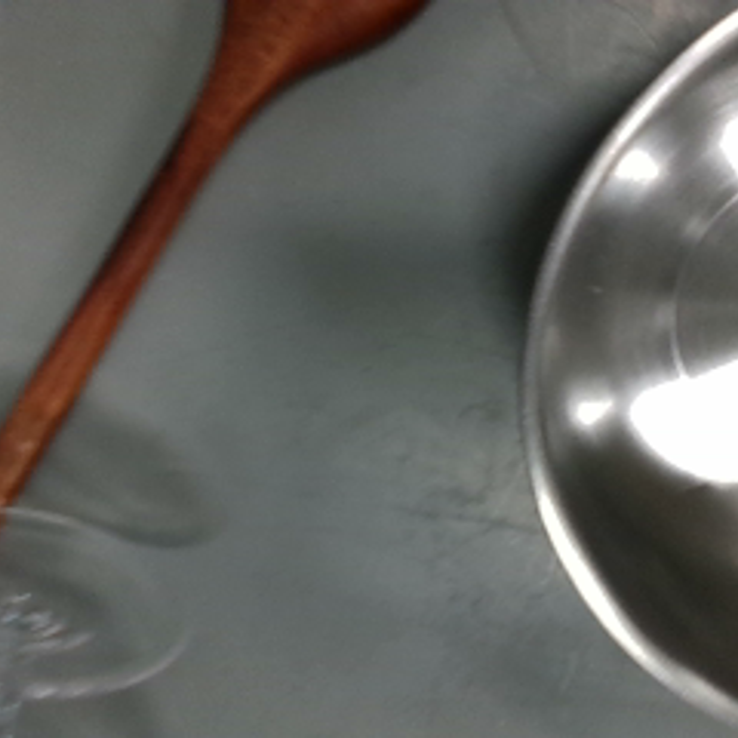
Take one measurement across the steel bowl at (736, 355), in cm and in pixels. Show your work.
Actual size ≈ 9.8 cm
Opposite edges: (698, 41), (698, 705)
Size in the image = 705 - 41 = 664 px
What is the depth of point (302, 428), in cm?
20.4
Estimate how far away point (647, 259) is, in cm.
18.6
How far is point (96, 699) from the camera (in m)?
0.22
